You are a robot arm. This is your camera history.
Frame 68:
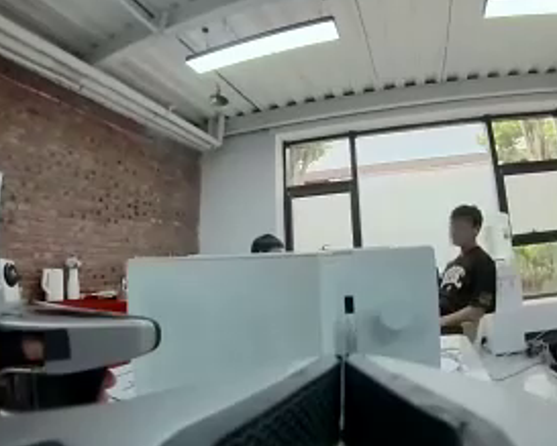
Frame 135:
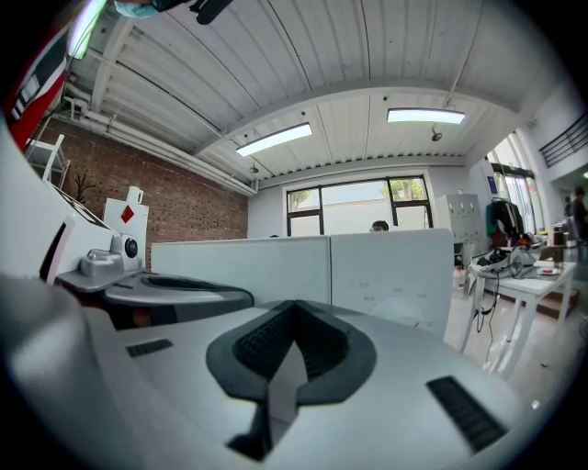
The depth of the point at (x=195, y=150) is 6.6 feet.
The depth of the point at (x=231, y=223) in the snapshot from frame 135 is 10.6 feet.
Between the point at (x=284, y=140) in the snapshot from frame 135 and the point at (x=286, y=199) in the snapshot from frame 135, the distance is 6.0 feet.
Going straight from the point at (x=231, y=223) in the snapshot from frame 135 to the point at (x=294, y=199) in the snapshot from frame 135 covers 5.5 feet.
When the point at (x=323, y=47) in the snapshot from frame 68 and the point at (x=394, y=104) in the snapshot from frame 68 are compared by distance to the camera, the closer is the point at (x=323, y=47) in the snapshot from frame 68.
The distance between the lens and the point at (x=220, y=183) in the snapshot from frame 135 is 9.1 feet.
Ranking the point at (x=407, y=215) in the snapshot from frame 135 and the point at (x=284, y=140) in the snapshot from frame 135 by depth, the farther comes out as the point at (x=407, y=215) in the snapshot from frame 135.
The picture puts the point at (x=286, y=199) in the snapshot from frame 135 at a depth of 11.3 feet.
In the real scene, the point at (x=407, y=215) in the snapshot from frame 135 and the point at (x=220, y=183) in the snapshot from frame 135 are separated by 13.7 feet, point to point.
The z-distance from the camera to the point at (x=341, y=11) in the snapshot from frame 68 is 6.7 feet.
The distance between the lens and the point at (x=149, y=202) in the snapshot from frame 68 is 11.0 feet.
